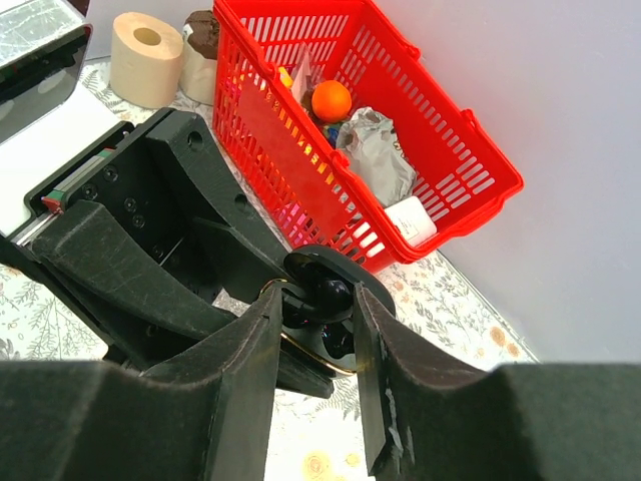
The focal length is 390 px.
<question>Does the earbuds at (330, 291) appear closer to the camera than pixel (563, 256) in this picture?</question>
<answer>yes</answer>
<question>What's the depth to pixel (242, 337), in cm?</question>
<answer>9.4 centimetres, roughly.</answer>
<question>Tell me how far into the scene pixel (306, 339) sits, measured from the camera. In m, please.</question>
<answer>0.160 metres.</answer>
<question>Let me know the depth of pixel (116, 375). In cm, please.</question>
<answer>Close to 3.7 centimetres.</answer>
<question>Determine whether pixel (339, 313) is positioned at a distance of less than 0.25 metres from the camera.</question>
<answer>yes</answer>
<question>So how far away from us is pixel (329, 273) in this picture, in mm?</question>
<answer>Around 161 millimetres.</answer>
